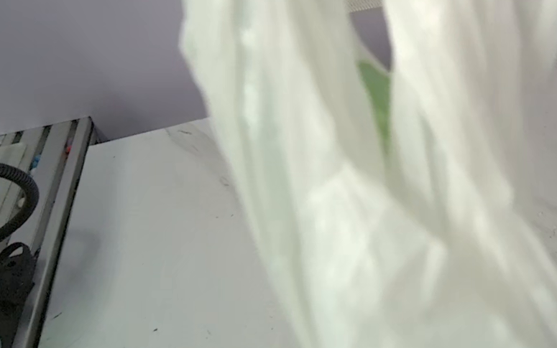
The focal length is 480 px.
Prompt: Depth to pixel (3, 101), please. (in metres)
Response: Approx. 0.676 m

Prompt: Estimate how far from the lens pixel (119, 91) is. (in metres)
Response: Approx. 0.679 m

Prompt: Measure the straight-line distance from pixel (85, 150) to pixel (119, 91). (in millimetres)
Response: Approx. 76 mm

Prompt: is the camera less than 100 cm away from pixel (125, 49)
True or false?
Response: True

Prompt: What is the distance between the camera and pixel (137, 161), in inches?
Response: Approx. 24.3 in

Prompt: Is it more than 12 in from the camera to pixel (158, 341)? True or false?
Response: True

